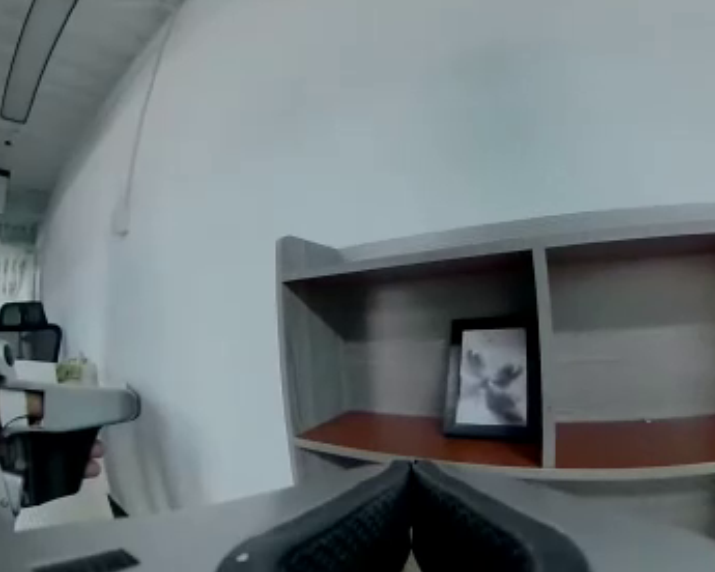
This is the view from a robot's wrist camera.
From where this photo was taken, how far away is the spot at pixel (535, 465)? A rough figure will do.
Close to 24 centimeters.
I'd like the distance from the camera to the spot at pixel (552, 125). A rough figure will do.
The spot at pixel (552, 125) sits about 36 centimeters away.
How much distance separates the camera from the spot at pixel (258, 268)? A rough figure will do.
It's about 64 centimeters away.
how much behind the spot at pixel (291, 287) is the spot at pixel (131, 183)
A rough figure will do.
Approximately 69 centimeters.
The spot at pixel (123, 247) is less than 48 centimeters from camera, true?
no
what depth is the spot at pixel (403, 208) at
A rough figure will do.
Approximately 48 centimeters.
